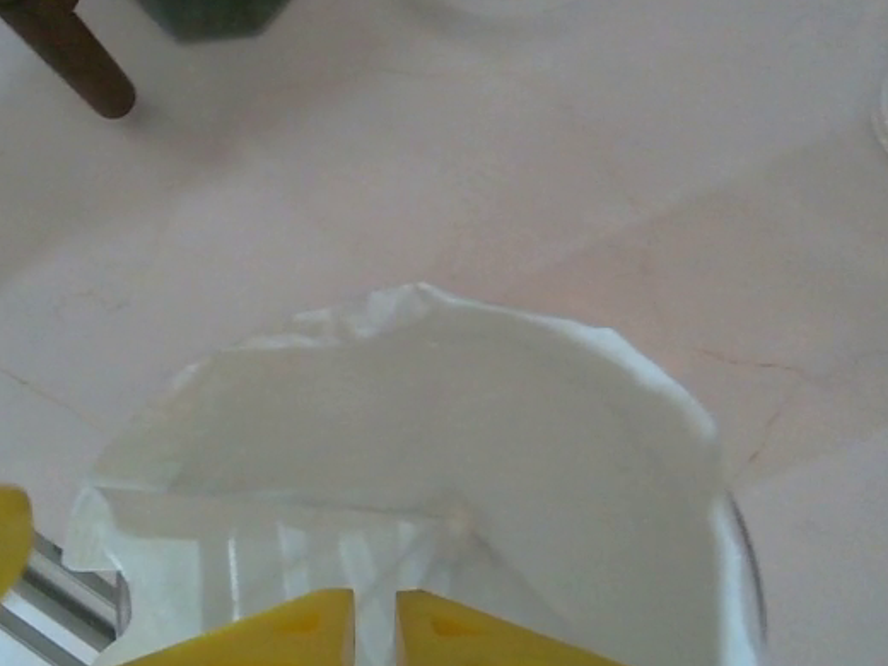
Before grasping the filter at pixel (506,432), should you move the gripper right? Yes.
For alignment with the brown handle at pixel (62,41), how should the TCP move across and up or down in its own frame (cm)? Reply in plain English. Before approaching the brown handle at pixel (62,41), the arm must first move 10.4 cm left and 7.4 cm up.
Going 30 cm along the direction the fingers point: short of the filter at pixel (506,432) still? No.
Tool tip moves 37 cm along its heading. Still short of the brown handle at pixel (62,41) afterwards? No.
